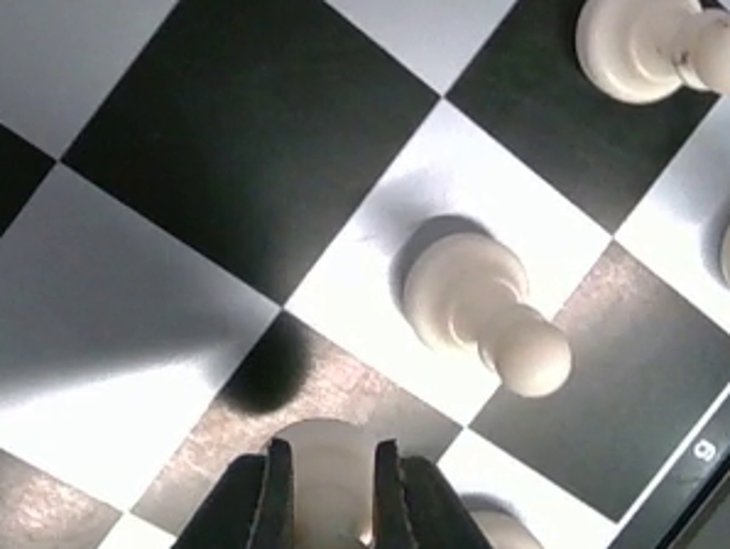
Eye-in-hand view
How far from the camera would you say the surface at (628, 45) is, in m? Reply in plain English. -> Somewhere near 0.110 m.
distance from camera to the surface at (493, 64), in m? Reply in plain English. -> Estimated at 0.113 m.
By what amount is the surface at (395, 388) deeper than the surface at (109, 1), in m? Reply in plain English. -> Roughly 0.027 m farther from the camera.
